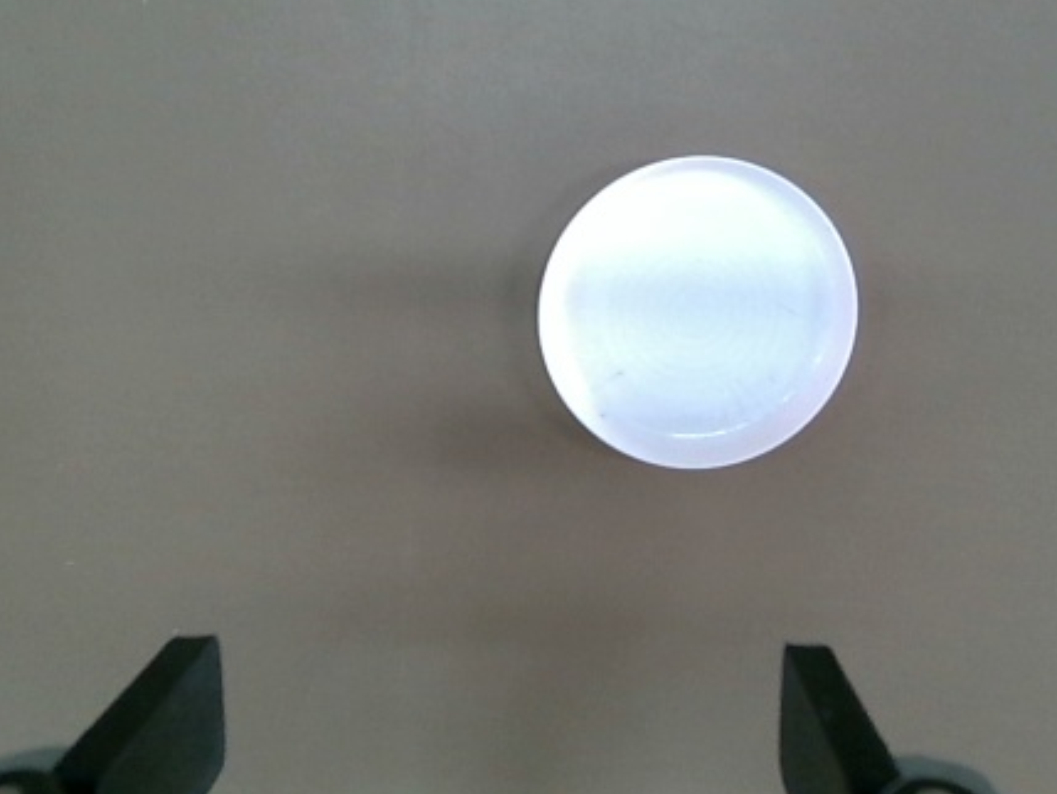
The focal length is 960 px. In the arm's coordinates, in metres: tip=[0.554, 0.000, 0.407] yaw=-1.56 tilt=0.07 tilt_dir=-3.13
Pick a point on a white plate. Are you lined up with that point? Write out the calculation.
White plate: pixel (700, 284)
Spot straight below the gripper: (547, 298)
Gap right in the image ≈ 0.091 m
Gap up in the image ≈ 0.006 m
Image right, in the arm's axes = (cos(yaw), sin(yaw)) = (cos(-1.56), sin(-1.56)) = (0.011, -1.000)
Image up, in the arm's axes = (-sin(yaw), cos(yaw)) = (1.000, 0.011)
Move = gap right × image right + gap up × image up = 0.091 × (0.011, -1.000) + 0.006 × (1.000, 0.011) = (0.007, -0.091) m
Target = tip + move = (0.554, 0.000) + (0.007, -0.091) = (0.561, -0.091) m
Distance to move = √(0.007² + (-0.091)²) = 0.091 m
Lined up (within 0.02 m)? 0.091 ≥ 0.02, so no
